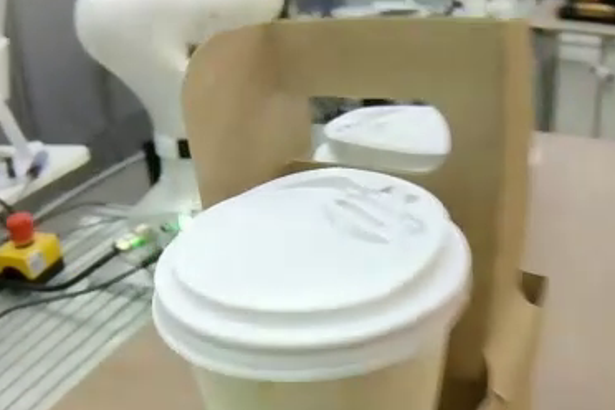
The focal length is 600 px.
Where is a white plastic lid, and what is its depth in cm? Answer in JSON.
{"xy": [324, 273], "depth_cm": 14.6}
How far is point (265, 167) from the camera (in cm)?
22.2
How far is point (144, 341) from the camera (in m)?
0.429
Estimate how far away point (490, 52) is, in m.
0.172
